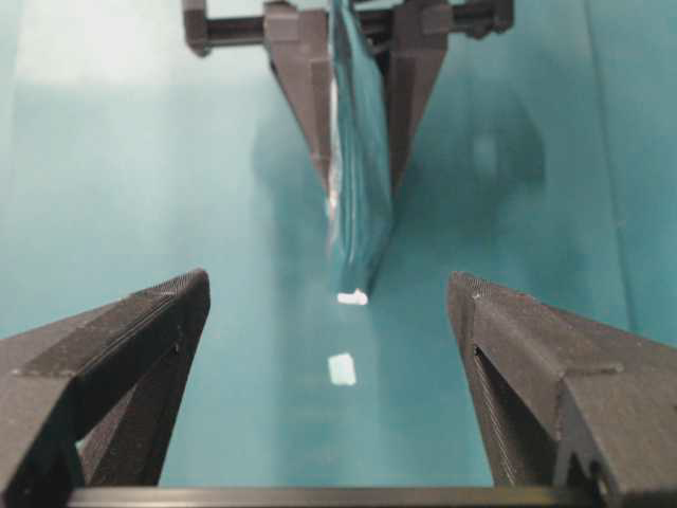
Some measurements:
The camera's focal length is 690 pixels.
Question: From the camera's point of view, is the white scrap near (341, 368) more than 11 inches away?
Answer: yes

Question: Distance from camera to pixel (656, 53): does it exceed 30 inches?
Answer: no

Question: What distance is pixel (347, 74) from the camera at in inches? Answer in a sentence.
Answer: It's about 10 inches away.

